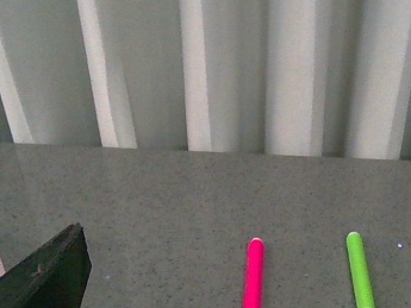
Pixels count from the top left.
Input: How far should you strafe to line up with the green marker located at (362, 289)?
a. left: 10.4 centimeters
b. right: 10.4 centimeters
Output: b
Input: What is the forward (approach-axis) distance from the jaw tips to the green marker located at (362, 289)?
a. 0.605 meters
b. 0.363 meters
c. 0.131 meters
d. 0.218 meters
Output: d
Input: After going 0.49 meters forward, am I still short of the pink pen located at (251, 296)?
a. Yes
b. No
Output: b
